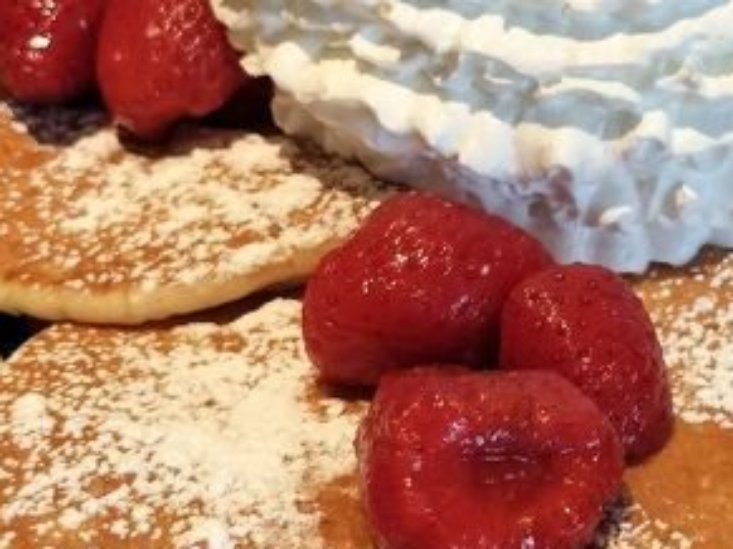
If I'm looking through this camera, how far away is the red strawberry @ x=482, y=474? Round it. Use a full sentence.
The camera's distance to the red strawberry @ x=482, y=474 comes out to 31 cm.
